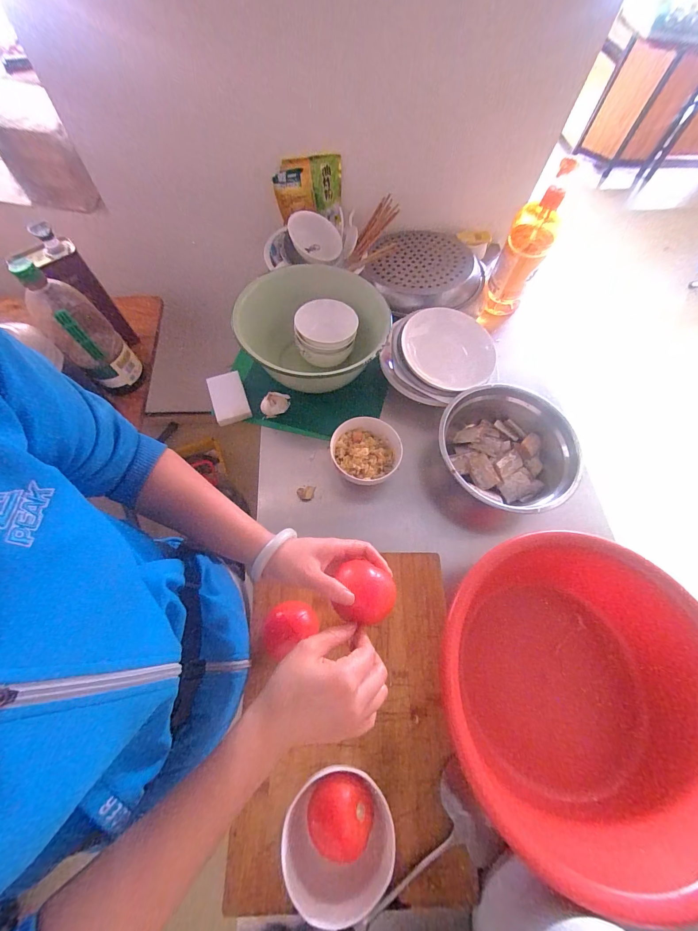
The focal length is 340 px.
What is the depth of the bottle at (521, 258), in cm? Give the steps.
Endpoints: (556, 187), (486, 328)
Real span ≈ 33.1 cm
Apparent span = √((556 − 486)² + (328 − 187)²) = 157 px
Depth = focal length × real span ÷ apparent span = 340 × 33.1 ÷ 157 = 71.7 cm
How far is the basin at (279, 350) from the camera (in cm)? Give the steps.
Endpoints: (231, 326), (391, 326)
Real span ≈ 29.8 cm
Apparent span = 391 − 231 = 160 px
Depth = focal length × real span ÷ apparent span = 340 × 29.8 ÷ 160 = 63.3 cm
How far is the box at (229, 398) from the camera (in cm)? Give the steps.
Endpoints: (221, 374), (235, 423)
Real span ≈ 9.3 cm
Apparent span = √((235 − 221)² + (423 − 374)²) = 51 px
Depth = focal length × real span ÷ apparent span = 340 × 9.3 ÷ 51 = 62.0 cm
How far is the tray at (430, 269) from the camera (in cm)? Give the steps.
Endpoints: (360, 274), (485, 274)
Real span ≈ 28.4 cm
Apparent span = 485 − 360 = 125 px
Depth = focal length × real span ÷ apparent span = 340 × 28.4 ÷ 125 = 77.2 cm
